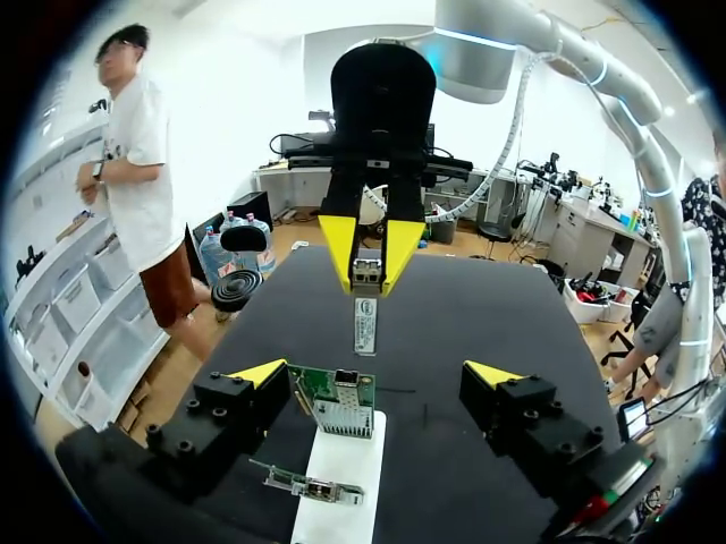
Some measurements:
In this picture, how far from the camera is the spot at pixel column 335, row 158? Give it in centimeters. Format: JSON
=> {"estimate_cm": 15.9}
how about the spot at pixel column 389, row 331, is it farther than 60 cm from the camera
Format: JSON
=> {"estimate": false}
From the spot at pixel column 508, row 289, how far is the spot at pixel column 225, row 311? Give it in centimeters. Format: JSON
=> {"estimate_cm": 116.6}
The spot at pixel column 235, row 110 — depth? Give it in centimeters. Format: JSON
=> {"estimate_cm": 173.1}
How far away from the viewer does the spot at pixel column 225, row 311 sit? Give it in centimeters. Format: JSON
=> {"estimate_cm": 100.2}
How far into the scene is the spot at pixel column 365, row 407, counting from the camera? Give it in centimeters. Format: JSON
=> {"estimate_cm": 17.4}
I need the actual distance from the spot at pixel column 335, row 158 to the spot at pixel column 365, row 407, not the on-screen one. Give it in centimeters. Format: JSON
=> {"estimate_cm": 19.6}
